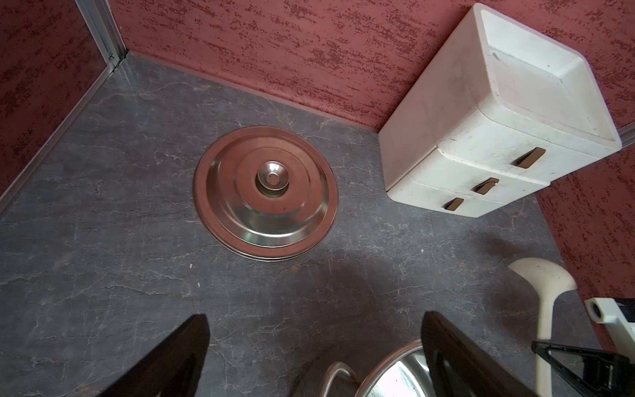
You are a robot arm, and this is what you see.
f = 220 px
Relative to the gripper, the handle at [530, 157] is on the right.
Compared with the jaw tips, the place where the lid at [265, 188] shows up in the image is higher.
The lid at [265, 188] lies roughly 12.3 inches from the fingertips.
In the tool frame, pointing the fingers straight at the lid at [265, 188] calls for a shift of 3.4 inches left and 3.0 inches down.
